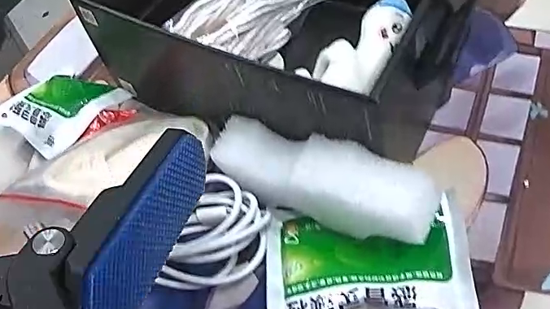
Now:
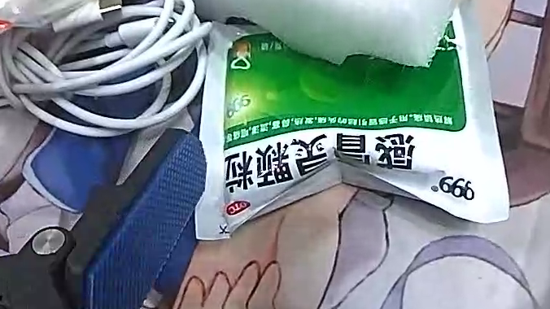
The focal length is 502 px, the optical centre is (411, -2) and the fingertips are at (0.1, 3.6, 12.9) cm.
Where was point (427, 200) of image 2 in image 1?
out of view
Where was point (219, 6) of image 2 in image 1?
[275, 201]
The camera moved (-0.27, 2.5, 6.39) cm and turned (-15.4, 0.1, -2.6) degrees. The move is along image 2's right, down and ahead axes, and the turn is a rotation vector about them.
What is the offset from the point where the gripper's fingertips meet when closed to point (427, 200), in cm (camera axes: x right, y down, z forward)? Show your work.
In image 1: out of view, so can't triangulate
Depth by eye ≈ 11.5 cm
Right of the camera ≈ 0.4 cm
Down from the camera ≈ 4.9 cm
Offset = (right, down, depth) - fingertips = (0.4, 4.9, 11.5) - (0.1, 3.6, 12.9) = (0.3, 1.3, -1.4) cm
Would closing now pinch that exact spot? yes
